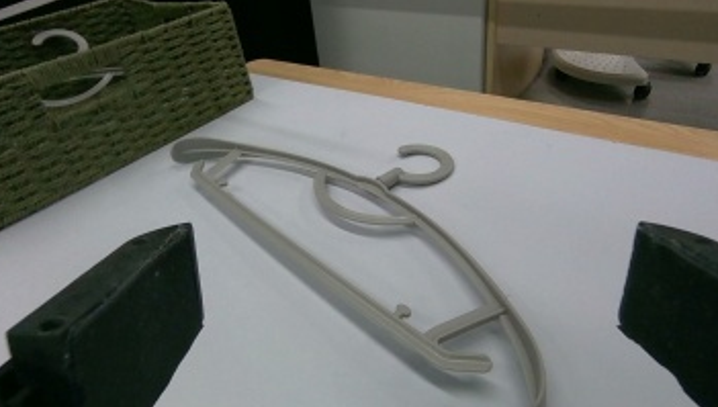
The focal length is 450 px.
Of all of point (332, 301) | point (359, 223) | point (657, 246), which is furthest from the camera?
point (359, 223)

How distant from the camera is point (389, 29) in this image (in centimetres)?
159.9

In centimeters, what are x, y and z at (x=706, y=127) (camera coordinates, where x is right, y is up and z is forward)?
(115.7, 25.2, 144.3)

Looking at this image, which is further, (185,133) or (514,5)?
(514,5)

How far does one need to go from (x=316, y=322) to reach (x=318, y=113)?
0.307m

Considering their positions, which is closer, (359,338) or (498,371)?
(498,371)

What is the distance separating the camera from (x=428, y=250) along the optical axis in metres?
0.322

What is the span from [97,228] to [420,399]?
32.6cm

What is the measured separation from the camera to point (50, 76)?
0.414 m

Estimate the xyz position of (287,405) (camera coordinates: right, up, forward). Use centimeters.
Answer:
(-3.9, -11.0, 24.0)

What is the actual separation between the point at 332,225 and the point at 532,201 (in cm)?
16.1

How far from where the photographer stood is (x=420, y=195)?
37.6cm

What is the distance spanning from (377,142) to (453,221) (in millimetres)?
148

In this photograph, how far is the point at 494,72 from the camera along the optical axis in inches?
59.77

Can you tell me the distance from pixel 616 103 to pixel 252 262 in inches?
68.63

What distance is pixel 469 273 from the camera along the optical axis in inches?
11.39

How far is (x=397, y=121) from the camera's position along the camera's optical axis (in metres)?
0.487

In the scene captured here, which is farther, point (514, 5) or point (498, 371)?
point (514, 5)

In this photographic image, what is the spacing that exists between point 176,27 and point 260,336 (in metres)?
0.376

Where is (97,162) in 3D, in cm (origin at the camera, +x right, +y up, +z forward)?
(-26.9, 4.2, 46.2)

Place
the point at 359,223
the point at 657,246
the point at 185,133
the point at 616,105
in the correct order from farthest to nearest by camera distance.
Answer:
1. the point at 616,105
2. the point at 185,133
3. the point at 359,223
4. the point at 657,246

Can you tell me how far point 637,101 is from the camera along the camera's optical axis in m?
1.639

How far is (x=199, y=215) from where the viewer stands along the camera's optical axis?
396mm
